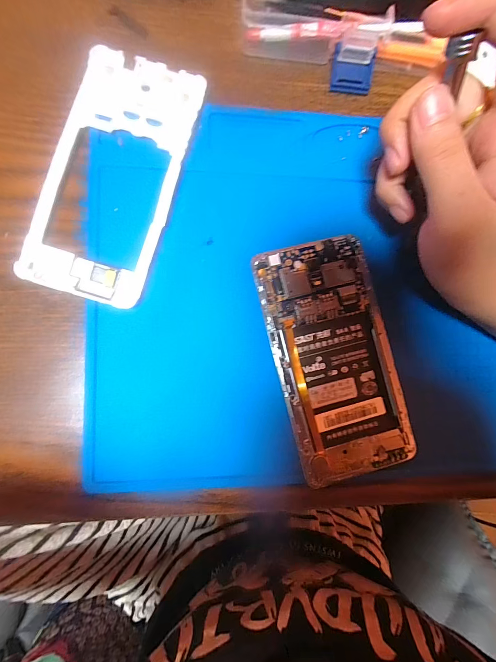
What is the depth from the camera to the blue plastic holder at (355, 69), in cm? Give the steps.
Edges: (353, 45), (345, 94)
Actual size across the line of sight: about 3.2 cm
Size in pixels = sqrt((353 - 345)^2 + (94 - 45)^2) = 50 px
Focal length: about 310 px
Depth = focal length * actual size / size in pixels = 310 * 3.2 / 50 = 19.8 cm
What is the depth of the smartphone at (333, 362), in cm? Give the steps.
Edges: (303, 243), (363, 475)
Actual size across the line of sight: about 14.5 cm
Size in pixels = sqrt((363 - 303)^2 + (475 - 243)^2) = 240 px
Depth = focal length * actual size / size in pixels = 310 * 14.5 / 240 = 18.7 cm
